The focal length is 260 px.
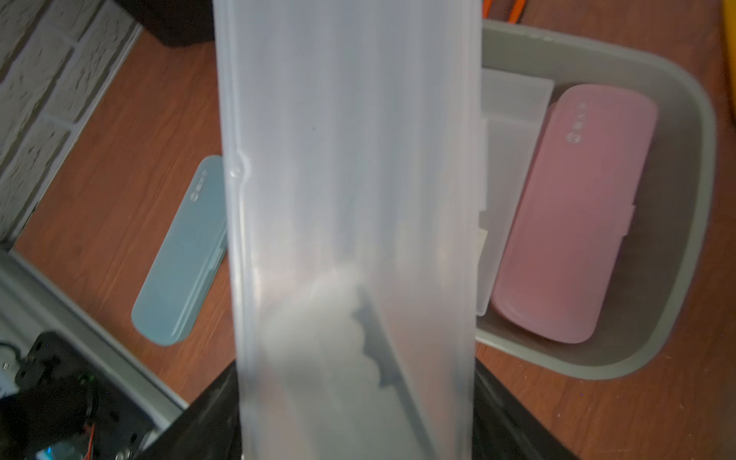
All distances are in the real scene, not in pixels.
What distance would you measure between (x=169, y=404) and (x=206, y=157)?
0.28 metres

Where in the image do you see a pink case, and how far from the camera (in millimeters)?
(573, 215), 225 millimeters

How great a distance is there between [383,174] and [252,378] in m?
0.07

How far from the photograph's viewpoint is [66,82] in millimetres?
416

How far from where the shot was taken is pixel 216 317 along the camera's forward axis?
303mm

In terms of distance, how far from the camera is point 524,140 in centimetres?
24.2

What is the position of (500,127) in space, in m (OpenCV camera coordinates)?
(0.137, -0.090, 0.248)

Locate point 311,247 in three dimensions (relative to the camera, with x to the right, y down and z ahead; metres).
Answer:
(-0.014, 0.005, 0.077)

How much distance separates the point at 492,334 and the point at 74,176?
559 millimetres

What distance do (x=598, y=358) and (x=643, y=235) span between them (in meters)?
0.10

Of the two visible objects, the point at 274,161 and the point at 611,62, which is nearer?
the point at 274,161

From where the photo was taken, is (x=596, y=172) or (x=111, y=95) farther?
(x=111, y=95)

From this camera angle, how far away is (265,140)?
0.247ft

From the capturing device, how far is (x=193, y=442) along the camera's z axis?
6.2 cm

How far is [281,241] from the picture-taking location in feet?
0.25

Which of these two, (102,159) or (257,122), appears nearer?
(257,122)

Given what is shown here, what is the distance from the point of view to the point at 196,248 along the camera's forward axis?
1.019 ft

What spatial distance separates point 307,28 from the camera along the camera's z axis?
75mm
